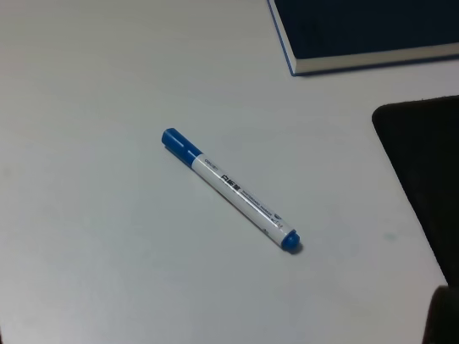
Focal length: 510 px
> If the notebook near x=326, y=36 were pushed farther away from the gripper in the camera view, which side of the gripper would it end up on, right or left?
Right
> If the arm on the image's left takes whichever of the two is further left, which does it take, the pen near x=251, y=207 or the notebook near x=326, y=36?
The pen
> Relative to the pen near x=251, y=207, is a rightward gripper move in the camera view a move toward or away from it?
Toward
